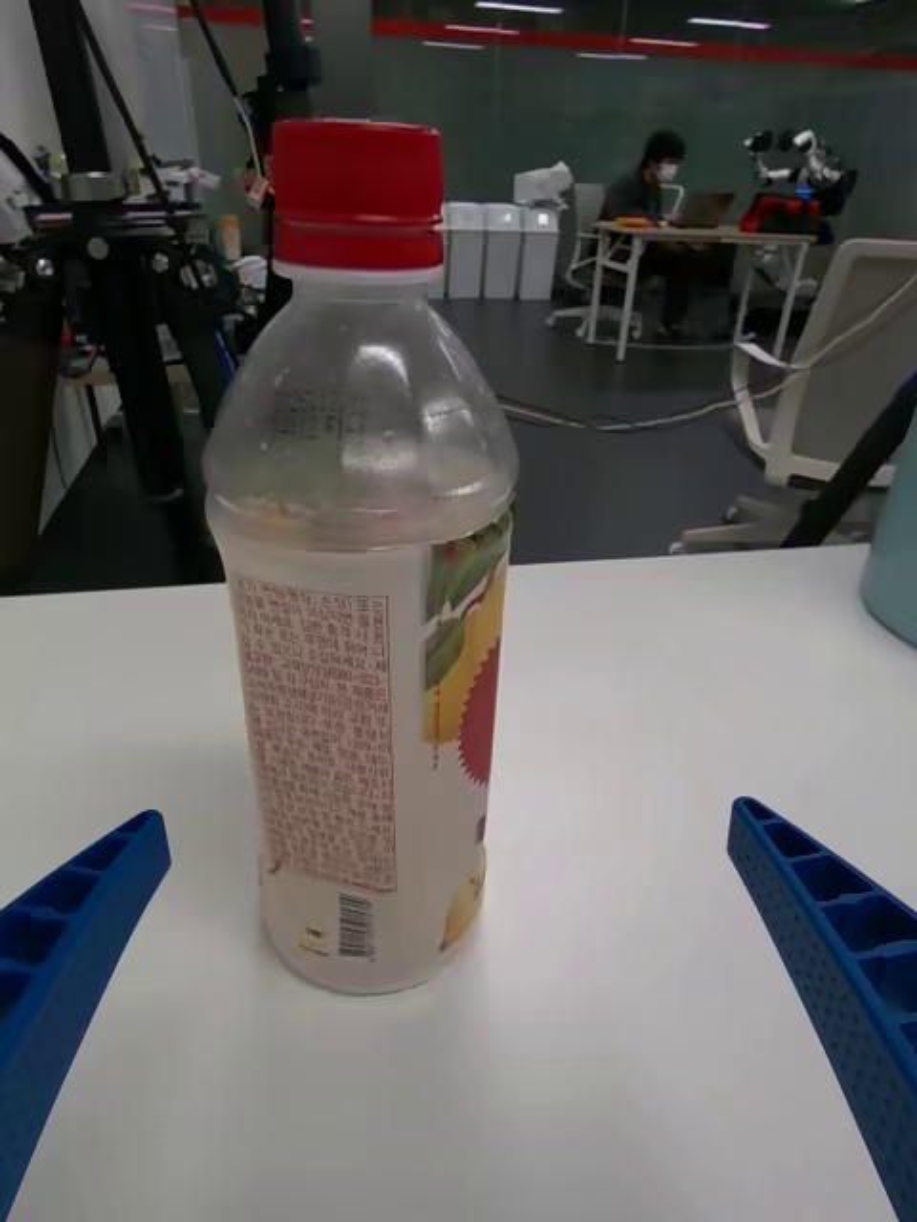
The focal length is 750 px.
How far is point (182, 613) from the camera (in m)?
0.381
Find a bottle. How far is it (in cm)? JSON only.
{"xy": [367, 573], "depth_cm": 14.1}
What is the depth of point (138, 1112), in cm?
18.1
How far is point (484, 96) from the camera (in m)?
5.782
